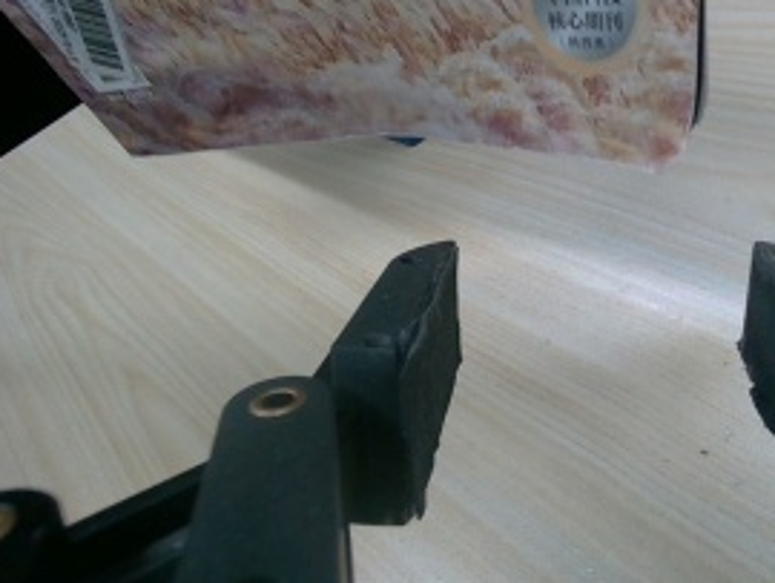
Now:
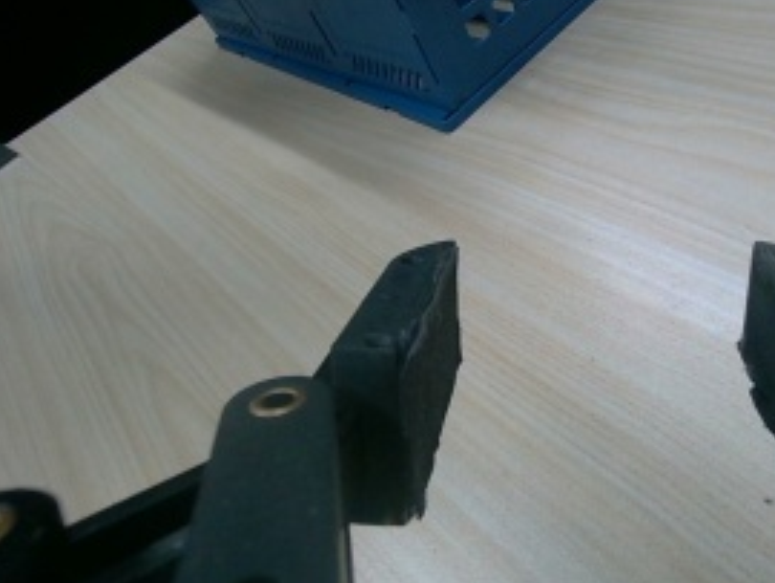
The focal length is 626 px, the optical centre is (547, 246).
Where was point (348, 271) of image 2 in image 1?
[320, 275]
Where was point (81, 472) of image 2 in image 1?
[63, 474]
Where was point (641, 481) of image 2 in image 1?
[592, 443]
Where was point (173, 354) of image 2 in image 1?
[152, 361]
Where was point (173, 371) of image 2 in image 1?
[152, 376]
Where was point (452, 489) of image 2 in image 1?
hidden
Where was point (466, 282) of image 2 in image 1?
hidden
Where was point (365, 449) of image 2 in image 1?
on the gripper
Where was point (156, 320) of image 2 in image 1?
[134, 330]
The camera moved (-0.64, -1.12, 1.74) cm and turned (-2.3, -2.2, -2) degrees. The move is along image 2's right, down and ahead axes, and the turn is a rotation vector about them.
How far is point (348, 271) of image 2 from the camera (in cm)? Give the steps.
In image 1: (320, 275)
Lens distortion: small
Corrected for the turn = (320, 275) rotated by (2.3, 2.2, 2) degrees = (347, 242)
Parallax in y = 242 - 271 = -29 px
Pixels from centre = 242 - 246 = -4 px
Depth = (focal length * move down - pixels from centre * move ahead) / parallax = (626 * (-1.12) - (-4) * 1.74) / (-29) = (-701.12 - (-6.96)) / (-29) = -694.16 / (-29) = 23.9 cm
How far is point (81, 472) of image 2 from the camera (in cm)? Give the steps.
In image 1: (63, 474)
Lens distortion: small
Corrected for the turn = (63, 474) rotated by (2.3, 2.2, 2) degrees = (99, 424)
Parallax in y = 424 - 472 = -48 px
Pixels from centre = 424 - 246 = 178 px
Depth = (focal length * move down - pixels from centre * move ahead) / parallax = (626 * (-1.12) - 178 * 1.74) / (-48) = (-701.12 - 309.72) / (-48) = -1010.84 / (-48) = 21.1 cm
